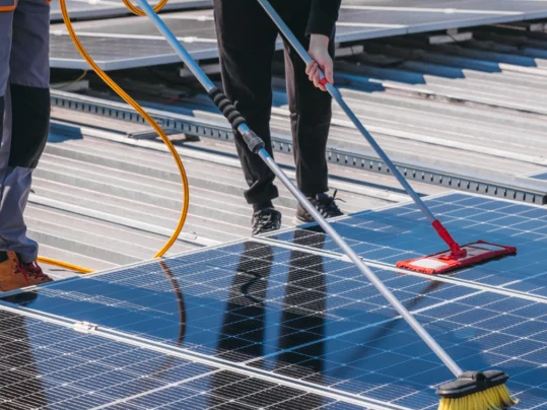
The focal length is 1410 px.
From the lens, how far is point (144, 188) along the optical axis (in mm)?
7828

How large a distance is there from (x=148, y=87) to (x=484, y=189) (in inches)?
147

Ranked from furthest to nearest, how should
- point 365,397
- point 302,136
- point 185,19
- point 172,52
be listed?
point 185,19 → point 172,52 → point 302,136 → point 365,397

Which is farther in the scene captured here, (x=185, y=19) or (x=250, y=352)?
(x=185, y=19)

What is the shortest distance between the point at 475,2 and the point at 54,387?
9665mm

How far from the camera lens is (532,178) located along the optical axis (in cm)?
716

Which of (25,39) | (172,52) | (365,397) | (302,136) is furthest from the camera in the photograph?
(172,52)

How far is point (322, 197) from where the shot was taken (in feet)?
23.2

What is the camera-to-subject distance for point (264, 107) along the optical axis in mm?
6982

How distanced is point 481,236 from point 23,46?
2085 mm

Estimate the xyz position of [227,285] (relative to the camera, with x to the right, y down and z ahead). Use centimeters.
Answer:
(-17, 30, 536)

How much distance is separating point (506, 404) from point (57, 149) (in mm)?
5024

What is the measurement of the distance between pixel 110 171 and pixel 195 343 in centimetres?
358

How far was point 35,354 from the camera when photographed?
4626 mm

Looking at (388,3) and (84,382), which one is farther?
(388,3)

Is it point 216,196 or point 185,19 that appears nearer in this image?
point 216,196

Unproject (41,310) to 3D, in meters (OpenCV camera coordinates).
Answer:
(-0.83, 0.38, 5.09)

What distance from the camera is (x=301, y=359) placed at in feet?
15.0

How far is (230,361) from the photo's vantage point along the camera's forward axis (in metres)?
4.56

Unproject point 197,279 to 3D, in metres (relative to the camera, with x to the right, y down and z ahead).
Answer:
(-0.29, 0.29, 5.45)

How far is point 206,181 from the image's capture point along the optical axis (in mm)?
7975

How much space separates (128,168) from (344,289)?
3177 mm

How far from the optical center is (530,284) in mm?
5323
